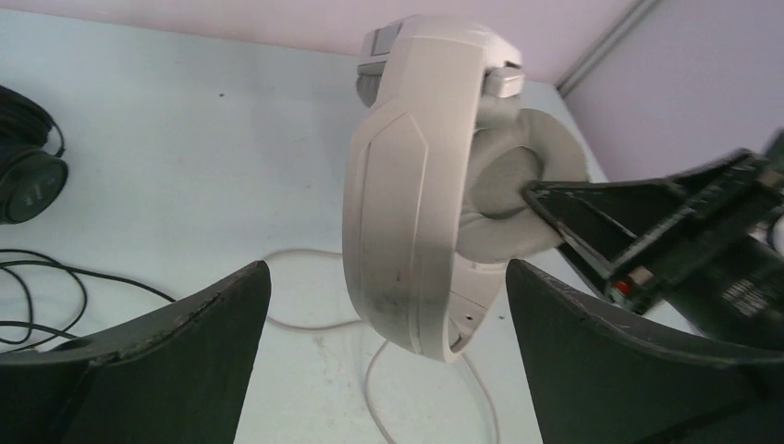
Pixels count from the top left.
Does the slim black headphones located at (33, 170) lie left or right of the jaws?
Left
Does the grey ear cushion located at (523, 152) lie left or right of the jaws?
Right
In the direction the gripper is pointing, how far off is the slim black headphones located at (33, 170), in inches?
6.3 in
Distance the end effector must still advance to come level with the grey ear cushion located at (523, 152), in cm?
12.8 cm
